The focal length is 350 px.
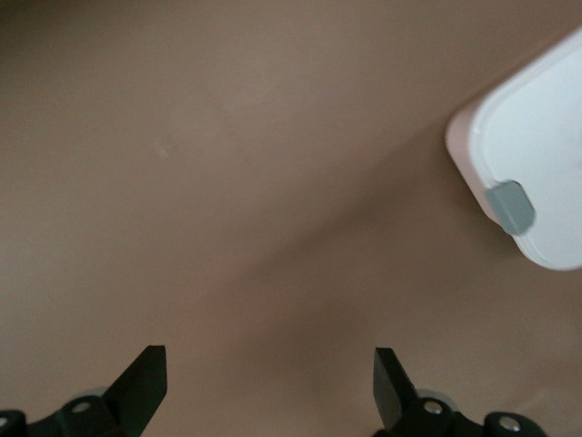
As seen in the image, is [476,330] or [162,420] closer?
[476,330]

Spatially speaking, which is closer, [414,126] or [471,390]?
[414,126]

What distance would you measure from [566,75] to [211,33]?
418mm

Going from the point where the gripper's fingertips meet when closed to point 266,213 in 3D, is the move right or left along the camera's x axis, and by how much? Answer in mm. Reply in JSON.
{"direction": "left", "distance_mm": 31}

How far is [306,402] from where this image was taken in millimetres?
634

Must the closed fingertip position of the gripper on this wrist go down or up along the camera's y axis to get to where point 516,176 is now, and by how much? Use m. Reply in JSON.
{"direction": "up", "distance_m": 0.112}

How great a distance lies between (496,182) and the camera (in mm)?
380

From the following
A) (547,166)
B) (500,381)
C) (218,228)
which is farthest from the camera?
(500,381)

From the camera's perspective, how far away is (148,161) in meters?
0.520

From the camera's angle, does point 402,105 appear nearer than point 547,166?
No

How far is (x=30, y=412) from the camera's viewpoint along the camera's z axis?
647mm

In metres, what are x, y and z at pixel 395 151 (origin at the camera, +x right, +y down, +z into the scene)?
(0.148, -0.104, 0.515)

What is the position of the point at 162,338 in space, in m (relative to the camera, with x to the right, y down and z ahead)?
(-0.226, 0.199, 0.602)

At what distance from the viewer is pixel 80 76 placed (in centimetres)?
48.6

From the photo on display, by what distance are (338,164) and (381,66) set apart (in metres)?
0.146

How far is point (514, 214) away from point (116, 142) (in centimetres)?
52.8

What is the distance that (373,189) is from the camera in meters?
0.531

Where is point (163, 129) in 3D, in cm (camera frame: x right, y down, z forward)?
(-18.9, -13.4, 50.8)

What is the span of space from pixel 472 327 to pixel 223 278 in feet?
1.395

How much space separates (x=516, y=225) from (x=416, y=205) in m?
0.164

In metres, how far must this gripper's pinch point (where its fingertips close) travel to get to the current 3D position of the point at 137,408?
0.060

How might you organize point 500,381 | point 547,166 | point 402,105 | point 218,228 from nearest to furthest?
point 547,166
point 402,105
point 218,228
point 500,381

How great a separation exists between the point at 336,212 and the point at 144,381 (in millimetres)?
435

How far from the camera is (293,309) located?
1.920ft

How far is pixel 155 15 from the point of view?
18.34 inches

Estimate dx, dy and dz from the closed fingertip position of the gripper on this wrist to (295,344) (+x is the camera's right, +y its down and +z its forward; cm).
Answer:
(1.2, 14.7, 43.8)

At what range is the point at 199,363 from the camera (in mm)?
615
